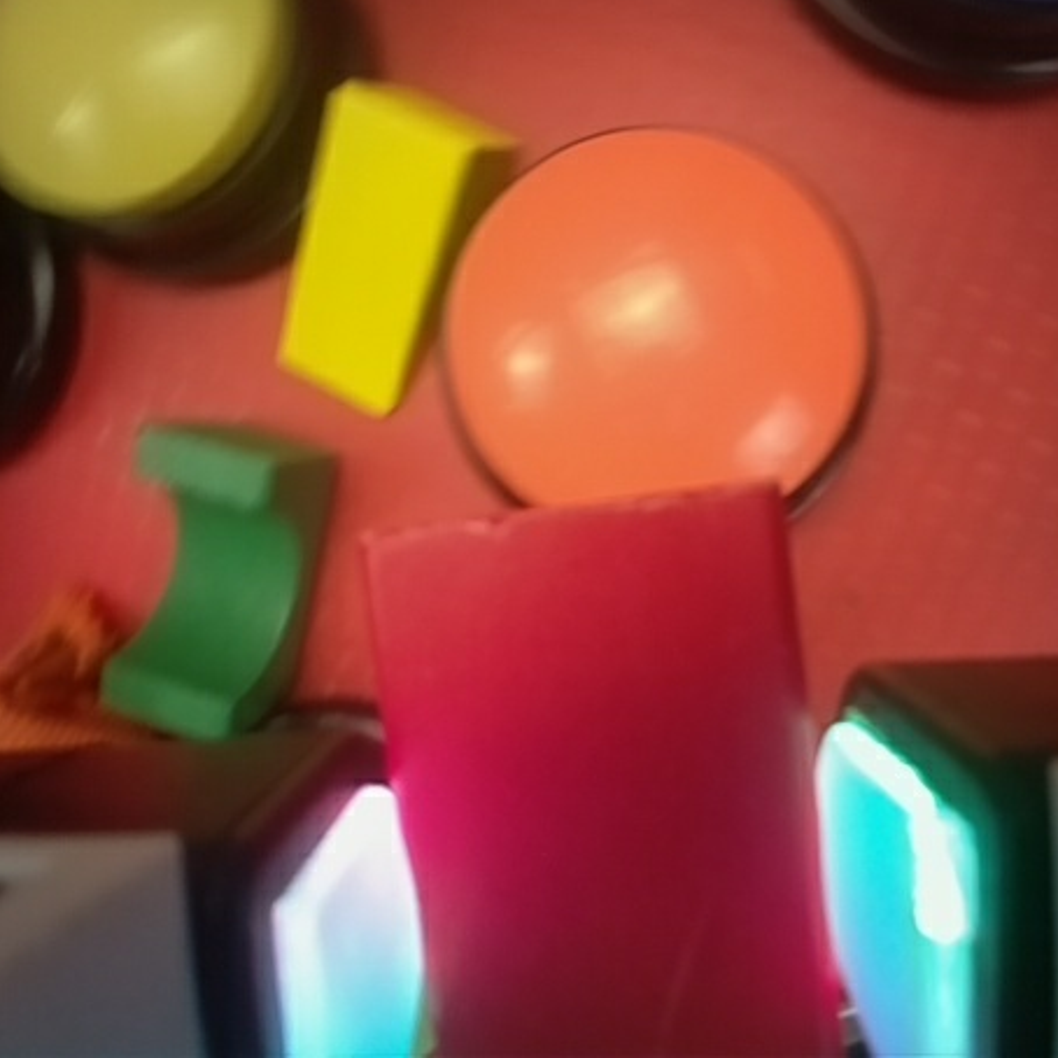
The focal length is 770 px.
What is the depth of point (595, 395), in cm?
13.5
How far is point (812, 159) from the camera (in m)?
0.160
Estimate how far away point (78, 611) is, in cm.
16.3
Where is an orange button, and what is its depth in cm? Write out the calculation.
Position in the image: (660, 322)
Opposite edges: (447, 320), (866, 307)
Size in pixels = √((866 − 447)² + (320 − 307)²) = 419 px
Physical size ≈ 7.3 cm
Distance = focal length × physical size ÷ size in pixels = 770 × 7.3 ÷ 419 = 13.4 cm
